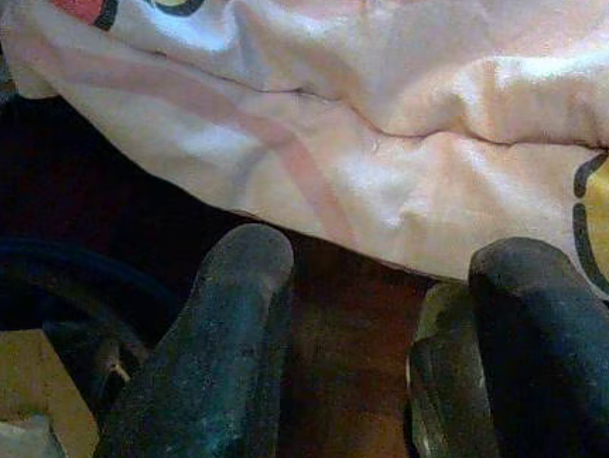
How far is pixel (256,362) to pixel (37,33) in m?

0.157

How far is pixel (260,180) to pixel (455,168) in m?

0.074

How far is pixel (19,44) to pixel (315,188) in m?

0.108

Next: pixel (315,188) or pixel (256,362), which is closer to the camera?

pixel (256,362)

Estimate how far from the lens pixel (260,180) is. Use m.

0.217

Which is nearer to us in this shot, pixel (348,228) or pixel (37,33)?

pixel (37,33)

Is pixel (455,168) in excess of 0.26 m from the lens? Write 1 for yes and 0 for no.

0

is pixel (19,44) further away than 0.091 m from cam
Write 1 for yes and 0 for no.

1

